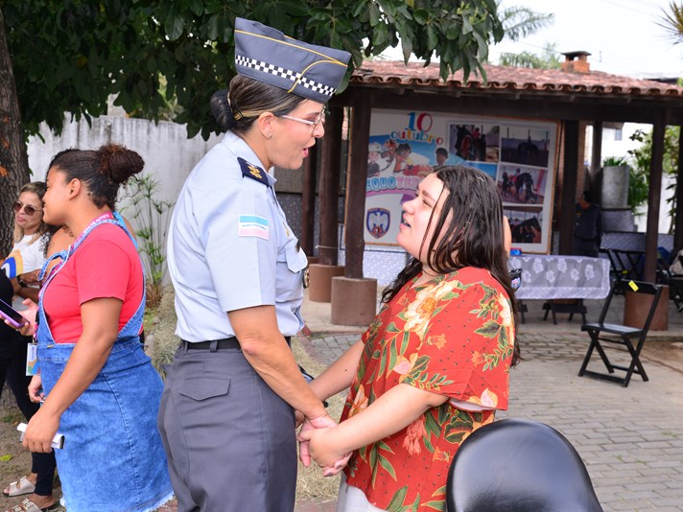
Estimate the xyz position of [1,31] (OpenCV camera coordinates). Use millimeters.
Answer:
(-2335, -1544, 4987)

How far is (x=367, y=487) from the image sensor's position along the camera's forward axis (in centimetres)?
196

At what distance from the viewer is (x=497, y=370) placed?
180 centimetres

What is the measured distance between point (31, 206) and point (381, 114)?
6862mm

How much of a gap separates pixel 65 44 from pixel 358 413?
205 inches

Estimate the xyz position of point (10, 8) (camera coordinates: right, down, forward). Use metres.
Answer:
(-2.54, -1.90, 5.58)

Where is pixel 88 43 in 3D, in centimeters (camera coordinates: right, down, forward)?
(-207, -174, 594)

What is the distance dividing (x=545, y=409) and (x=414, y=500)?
4.55 m

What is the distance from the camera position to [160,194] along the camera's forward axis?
11512mm

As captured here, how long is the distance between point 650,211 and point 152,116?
6.99 meters

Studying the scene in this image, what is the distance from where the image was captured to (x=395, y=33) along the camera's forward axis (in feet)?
14.2

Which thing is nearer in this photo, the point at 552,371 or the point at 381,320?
the point at 381,320

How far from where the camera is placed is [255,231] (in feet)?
5.96

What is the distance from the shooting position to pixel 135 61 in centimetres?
613

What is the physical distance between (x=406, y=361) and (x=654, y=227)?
9213 mm

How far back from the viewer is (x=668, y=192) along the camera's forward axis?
19.3 m

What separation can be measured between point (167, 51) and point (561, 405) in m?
4.53

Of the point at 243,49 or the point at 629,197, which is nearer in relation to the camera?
the point at 243,49

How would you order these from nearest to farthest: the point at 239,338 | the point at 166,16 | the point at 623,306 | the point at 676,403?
the point at 239,338, the point at 166,16, the point at 676,403, the point at 623,306

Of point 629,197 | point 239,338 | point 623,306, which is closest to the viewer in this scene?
point 239,338

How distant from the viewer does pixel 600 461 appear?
4.89 metres

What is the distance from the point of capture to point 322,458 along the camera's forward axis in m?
1.89

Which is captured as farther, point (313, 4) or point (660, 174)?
point (660, 174)
